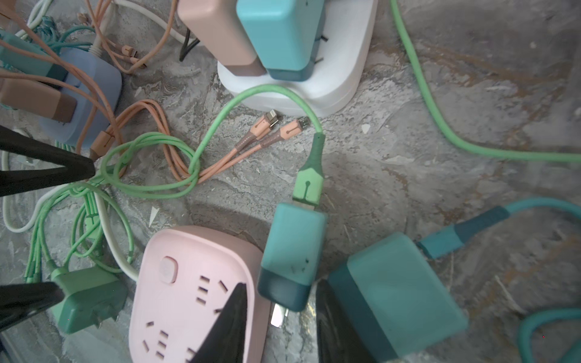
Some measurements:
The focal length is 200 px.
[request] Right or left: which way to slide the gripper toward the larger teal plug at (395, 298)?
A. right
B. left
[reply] A. right
